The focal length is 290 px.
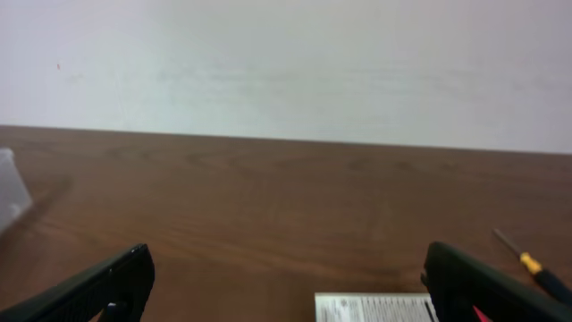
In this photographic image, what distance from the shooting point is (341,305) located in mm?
291

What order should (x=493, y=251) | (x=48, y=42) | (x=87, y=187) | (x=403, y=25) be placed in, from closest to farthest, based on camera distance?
1. (x=493, y=251)
2. (x=403, y=25)
3. (x=87, y=187)
4. (x=48, y=42)

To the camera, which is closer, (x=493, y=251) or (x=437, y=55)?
(x=493, y=251)

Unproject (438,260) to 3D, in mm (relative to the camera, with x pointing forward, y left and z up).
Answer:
(88, -47, -31)

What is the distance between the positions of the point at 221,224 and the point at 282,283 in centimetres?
13.8

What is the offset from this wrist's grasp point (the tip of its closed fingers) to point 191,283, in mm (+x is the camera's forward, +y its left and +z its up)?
(253, 110, -114)

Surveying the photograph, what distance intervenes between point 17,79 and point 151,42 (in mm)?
408

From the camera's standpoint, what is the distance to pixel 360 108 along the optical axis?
577 mm

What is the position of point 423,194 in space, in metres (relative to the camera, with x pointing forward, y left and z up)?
(0.467, -0.226, -0.056)

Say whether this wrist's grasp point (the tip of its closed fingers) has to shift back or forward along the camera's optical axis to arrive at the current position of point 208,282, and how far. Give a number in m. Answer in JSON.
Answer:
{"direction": "forward", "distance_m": 0.254}

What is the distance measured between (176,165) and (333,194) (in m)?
0.32

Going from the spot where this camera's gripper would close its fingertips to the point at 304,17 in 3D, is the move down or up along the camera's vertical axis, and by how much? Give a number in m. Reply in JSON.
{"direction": "up", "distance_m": 0.283}

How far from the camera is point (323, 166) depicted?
552 mm

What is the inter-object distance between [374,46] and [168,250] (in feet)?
1.53

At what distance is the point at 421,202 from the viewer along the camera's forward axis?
451mm

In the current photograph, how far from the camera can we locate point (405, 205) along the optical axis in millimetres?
449

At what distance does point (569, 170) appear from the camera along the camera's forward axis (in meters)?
0.50

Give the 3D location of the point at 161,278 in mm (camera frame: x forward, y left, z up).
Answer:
(355, 151, -146)

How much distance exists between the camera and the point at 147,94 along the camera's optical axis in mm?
654

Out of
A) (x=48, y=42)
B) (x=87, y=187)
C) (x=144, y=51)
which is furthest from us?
(x=48, y=42)

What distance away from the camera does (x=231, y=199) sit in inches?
18.92

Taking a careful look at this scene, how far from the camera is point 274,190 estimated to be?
49.7 centimetres

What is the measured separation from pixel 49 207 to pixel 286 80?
47.5 cm

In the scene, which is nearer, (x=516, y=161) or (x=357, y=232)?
(x=357, y=232)

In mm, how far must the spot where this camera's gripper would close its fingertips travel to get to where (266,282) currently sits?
274

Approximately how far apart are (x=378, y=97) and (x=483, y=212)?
0.26 m

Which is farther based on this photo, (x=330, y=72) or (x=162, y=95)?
(x=162, y=95)
